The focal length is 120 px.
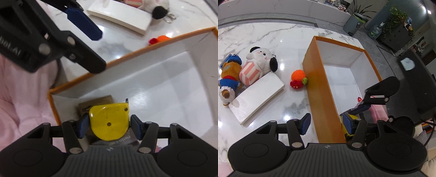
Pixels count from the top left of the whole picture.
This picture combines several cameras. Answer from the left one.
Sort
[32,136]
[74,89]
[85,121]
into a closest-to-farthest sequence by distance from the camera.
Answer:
[32,136], [85,121], [74,89]

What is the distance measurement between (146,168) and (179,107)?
0.725ft

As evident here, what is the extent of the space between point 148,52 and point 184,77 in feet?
0.473

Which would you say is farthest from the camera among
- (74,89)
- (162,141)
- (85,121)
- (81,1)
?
(81,1)

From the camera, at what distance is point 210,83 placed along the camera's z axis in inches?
7.33

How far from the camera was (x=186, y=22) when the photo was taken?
0.240 meters

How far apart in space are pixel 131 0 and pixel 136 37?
95mm

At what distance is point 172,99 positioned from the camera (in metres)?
0.220

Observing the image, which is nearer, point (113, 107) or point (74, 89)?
point (113, 107)

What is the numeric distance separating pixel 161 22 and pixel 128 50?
0.129m

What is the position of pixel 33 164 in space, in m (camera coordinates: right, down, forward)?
(-0.036, 0.037, 0.039)

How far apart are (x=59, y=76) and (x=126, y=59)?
0.628 feet

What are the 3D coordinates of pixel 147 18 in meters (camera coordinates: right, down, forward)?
(0.087, -0.159, 0.218)

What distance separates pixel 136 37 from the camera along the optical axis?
0.244 m

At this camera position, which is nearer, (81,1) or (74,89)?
(74,89)

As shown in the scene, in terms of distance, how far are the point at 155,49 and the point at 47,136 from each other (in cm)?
14.7

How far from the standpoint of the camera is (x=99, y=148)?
5.6cm

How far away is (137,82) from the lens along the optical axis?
0.758 feet

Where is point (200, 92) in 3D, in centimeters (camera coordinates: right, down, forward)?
(21.4, 1.1, 21.1)

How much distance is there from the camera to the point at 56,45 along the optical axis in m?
0.074

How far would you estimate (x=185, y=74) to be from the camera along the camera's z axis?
22.0cm

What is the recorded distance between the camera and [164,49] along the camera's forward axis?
15.4cm

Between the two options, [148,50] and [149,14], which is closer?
[148,50]
